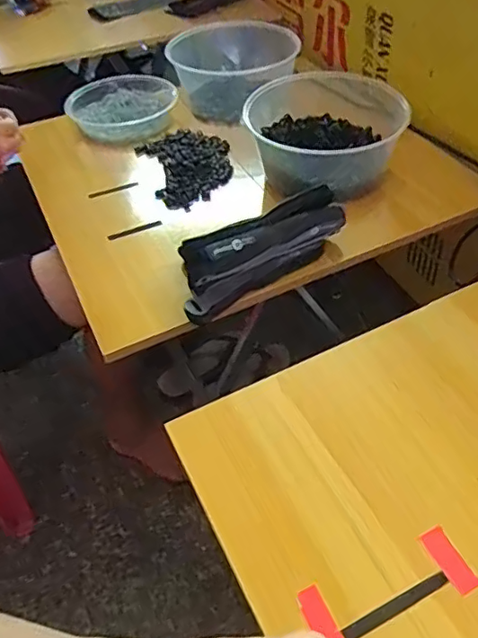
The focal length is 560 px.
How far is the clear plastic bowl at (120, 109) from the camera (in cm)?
99.1
